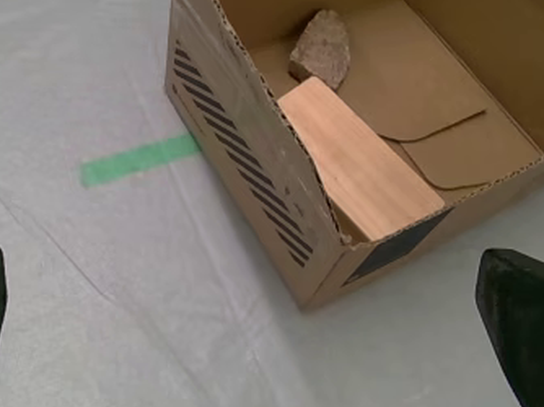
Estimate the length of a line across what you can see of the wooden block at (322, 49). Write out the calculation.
Real size: about 4.0 cm
Edges: (300, 38), (348, 62)
Apparent size = sqrt((348 - 300)^2 + (62 - 38)^2) = 54 px
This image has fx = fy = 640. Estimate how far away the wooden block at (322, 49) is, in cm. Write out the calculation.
Depth = focal length * real size / apparent size = 640 * 4.0 / 54 = 47.4 cm
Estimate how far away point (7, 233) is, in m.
0.412
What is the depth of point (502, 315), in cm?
9.8
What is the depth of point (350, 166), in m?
0.406
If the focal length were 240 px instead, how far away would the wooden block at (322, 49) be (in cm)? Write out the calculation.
Depth = focal length * real size / apparent size = 240 * 4.0 / 54 = 17.8 cm
